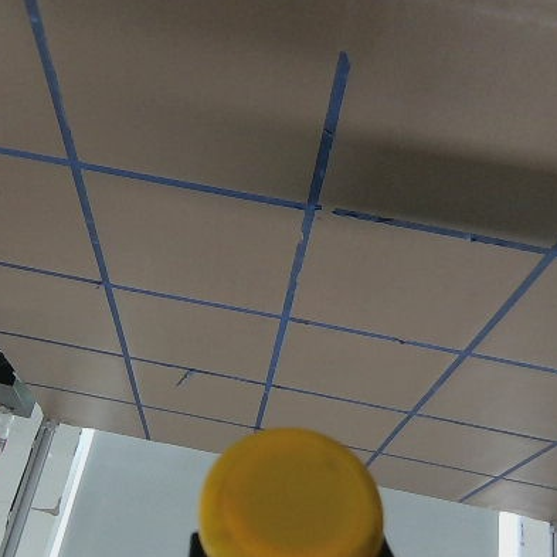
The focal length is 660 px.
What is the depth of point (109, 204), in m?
0.708
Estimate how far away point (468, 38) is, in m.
0.453
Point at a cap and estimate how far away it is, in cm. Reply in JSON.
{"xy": [289, 533], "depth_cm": 13.4}
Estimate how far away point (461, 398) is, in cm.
99.4
